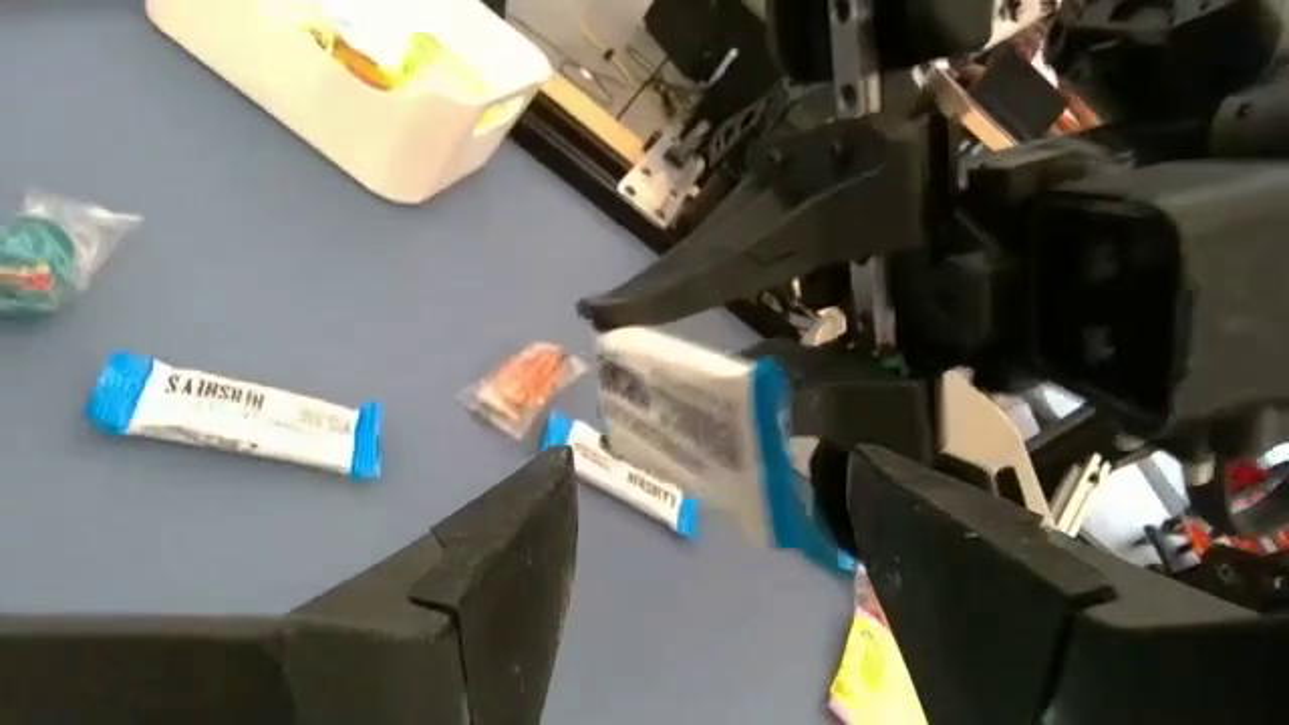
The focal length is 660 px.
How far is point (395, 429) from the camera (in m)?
0.283
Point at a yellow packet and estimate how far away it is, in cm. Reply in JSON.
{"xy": [871, 693], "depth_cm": 34.2}
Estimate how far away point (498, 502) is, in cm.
8.1
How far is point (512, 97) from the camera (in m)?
0.386
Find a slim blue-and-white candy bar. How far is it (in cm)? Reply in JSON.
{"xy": [158, 401], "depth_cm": 21.9}
